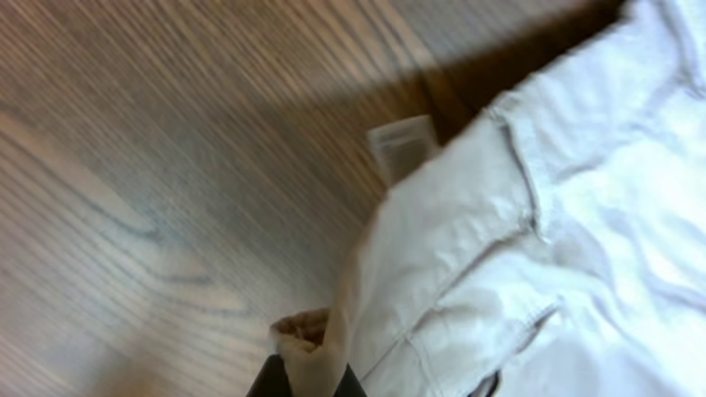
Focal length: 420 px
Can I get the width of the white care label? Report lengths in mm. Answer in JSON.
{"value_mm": 31}
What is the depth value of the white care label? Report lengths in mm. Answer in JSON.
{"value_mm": 208}
